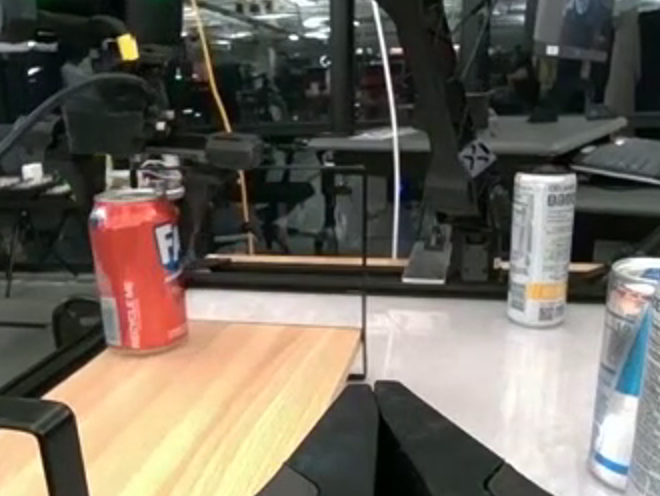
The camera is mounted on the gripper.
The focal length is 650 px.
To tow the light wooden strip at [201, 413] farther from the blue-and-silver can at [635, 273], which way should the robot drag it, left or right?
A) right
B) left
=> B)
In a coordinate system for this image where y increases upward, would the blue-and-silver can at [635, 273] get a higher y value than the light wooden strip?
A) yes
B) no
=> A)
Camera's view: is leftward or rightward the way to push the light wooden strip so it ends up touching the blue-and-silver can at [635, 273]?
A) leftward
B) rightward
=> B)
